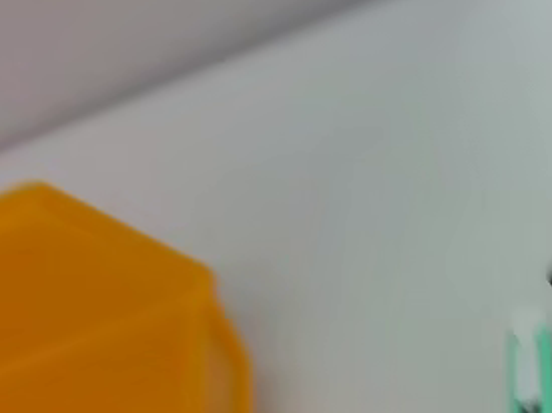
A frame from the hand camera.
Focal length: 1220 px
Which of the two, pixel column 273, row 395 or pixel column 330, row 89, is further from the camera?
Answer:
pixel column 330, row 89
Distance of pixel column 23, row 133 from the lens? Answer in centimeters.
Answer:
76.7
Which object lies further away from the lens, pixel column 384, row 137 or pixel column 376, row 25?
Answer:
pixel column 376, row 25
